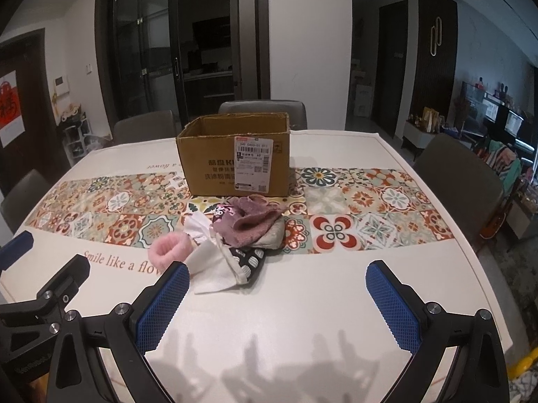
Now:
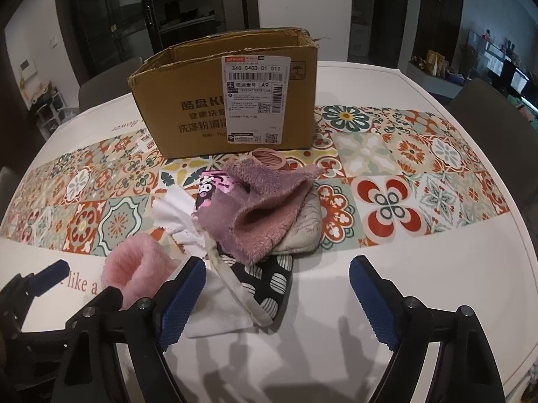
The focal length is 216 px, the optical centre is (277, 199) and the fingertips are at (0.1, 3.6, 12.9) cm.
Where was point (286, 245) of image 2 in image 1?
[259, 241]
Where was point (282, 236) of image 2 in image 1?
[258, 237]
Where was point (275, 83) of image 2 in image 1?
[264, 154]
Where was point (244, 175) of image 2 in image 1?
[241, 205]
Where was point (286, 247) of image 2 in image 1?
[259, 243]
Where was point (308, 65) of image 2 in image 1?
[283, 144]
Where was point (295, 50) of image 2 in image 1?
[275, 135]
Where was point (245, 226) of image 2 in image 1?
[239, 230]
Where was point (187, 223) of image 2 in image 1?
[205, 232]
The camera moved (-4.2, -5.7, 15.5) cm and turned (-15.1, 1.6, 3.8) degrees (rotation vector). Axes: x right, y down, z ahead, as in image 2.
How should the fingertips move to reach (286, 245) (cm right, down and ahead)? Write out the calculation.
Match in image 1: (259, 241)
Lens distortion: small
With the camera's turn undone = (259, 241) rotated by (15.1, -1.6, -3.8) degrees = (254, 185)
Parallax in y = 185 - 245 = -60 px
Pixels from centre = 185 - 199 = -14 px
Depth = (focal length * move down - pixels from centre * move ahead) / parallax = (216 * (-5.7) - (-14) * 15.5) / (-60) = (-1231.2 - (-217)) / (-60) = -1014.2 / (-60) = 16.9 cm
Right of the camera = (x - centre x) * depth / focal length = (286 - 277) * 16.9 / 216 = 0.7 cm
Down from the camera = (y - centre y) * depth / focal length = (245 - 199) * 16.9 / 216 = 3.6 cm
From the fingertips = (right, down, depth) - fingertips = (0.7, 3.6, 16.9) - (0.1, 3.6, 12.9) = (0.6, 0.0, 4.0) cm
If I closed now, would that point be between the fingertips? no
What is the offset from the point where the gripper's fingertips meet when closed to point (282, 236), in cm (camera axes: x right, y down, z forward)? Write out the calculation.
Match in image 1: (258, 237)
Lens distortion: small
With the camera's turn undone = (258, 237) rotated by (15.1, -1.6, -3.8) degrees = (253, 181)
Parallax in y = 181 - 236 = -55 px
Pixels from centre = 181 - 199 = -18 px
Depth = (focal length * move down - pixels from centre * move ahead) / parallax = (216 * (-5.7) - (-18) * 15.5) / (-55) = (-1231.2 - (-279)) / (-55) = -952.2 / (-55) = 17.3 cm
Right of the camera = (x - centre x) * depth / focal length = (282 - 277) * 17.3 / 216 = 0.4 cm
Down from the camera = (y - centre y) * depth / focal length = (236 - 199) * 17.3 / 216 = 3.0 cm
From the fingertips = (right, down, depth) - fingertips = (0.4, 3.0, 17.3) - (0.1, 3.6, 12.9) = (0.3, -0.6, 4.4) cm
If I closed now, would that point be between the fingertips? no
